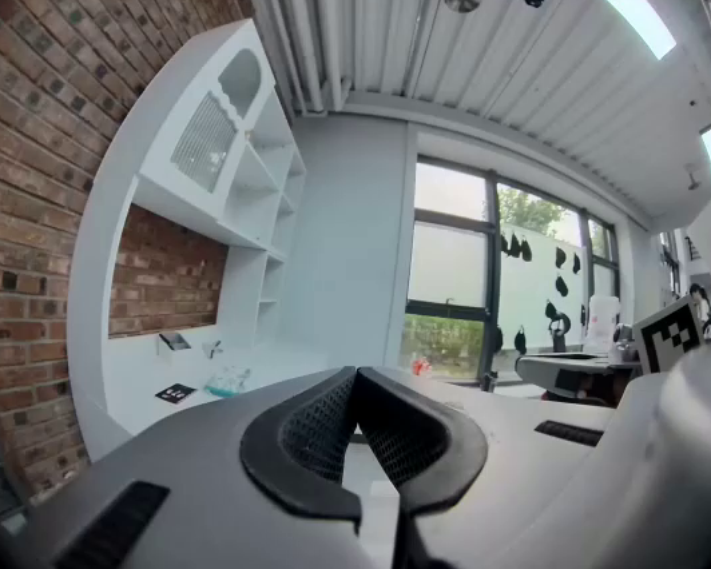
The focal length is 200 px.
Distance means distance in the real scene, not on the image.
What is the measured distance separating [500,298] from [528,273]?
49.2 cm

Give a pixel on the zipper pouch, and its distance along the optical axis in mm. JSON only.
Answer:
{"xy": [226, 381], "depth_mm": 512}

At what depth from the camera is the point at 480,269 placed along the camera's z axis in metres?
1.752

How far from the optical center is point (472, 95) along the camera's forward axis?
1.231 m

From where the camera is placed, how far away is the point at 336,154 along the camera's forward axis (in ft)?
4.796

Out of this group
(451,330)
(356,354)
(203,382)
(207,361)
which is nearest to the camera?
(203,382)

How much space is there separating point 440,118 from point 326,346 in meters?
2.119

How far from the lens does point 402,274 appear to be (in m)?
1.431

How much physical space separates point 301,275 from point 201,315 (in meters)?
0.675

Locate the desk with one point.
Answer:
[139, 369]

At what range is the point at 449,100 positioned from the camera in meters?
1.357

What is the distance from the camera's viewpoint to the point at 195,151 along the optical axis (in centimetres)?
38.1

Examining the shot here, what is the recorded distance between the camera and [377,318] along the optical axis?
1.400 m

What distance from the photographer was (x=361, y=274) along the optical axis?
1409 mm

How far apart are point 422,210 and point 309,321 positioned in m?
1.369

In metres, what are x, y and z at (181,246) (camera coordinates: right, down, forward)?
(-0.765, -0.155, 0.713)

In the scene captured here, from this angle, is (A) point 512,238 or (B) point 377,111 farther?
(A) point 512,238

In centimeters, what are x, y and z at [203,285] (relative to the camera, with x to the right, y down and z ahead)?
(-79.1, 1.4, 91.2)

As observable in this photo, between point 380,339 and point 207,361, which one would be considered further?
point 380,339
